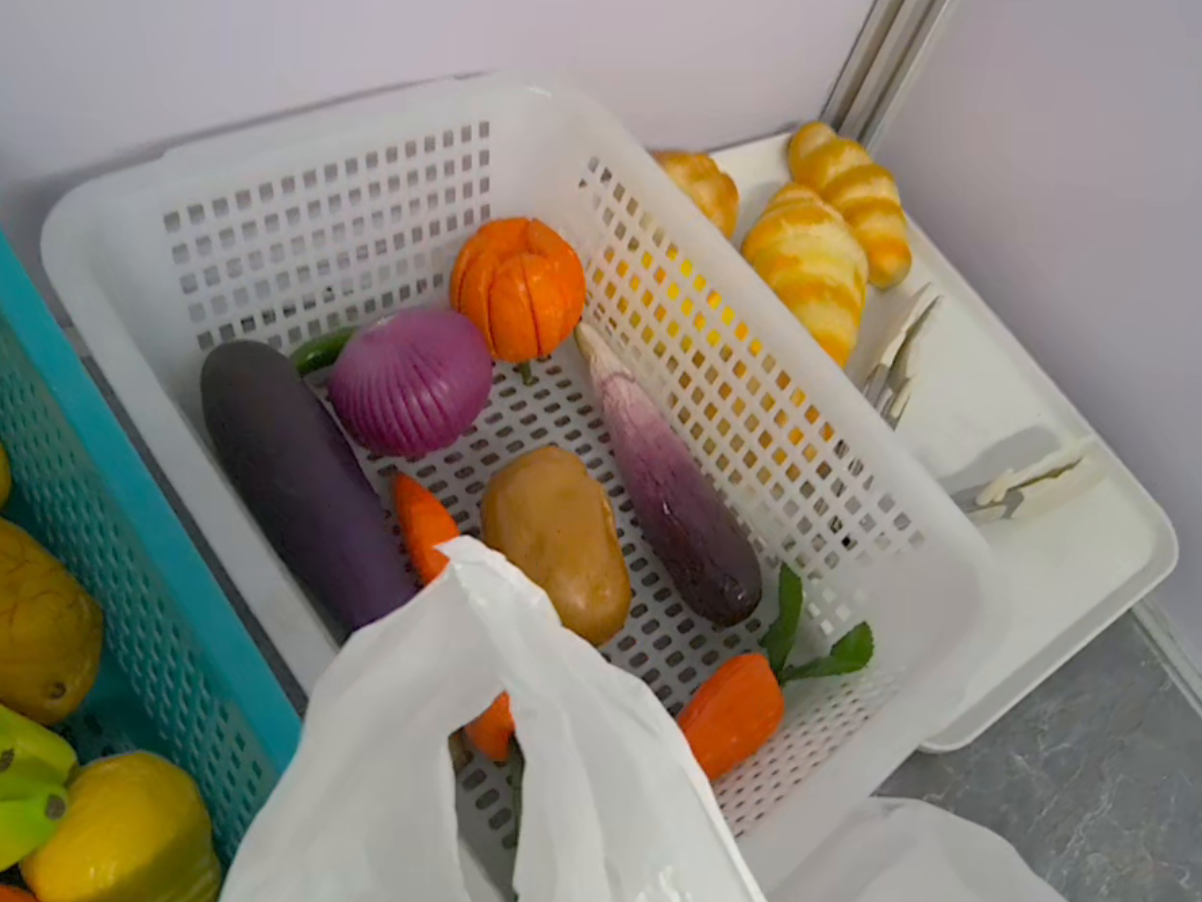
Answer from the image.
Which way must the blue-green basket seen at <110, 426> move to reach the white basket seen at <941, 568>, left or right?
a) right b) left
a
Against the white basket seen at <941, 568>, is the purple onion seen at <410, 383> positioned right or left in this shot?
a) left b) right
a
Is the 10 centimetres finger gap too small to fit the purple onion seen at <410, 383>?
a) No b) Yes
a
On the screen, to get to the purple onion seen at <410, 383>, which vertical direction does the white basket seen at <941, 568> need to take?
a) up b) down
a
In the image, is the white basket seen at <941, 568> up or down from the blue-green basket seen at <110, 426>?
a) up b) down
b
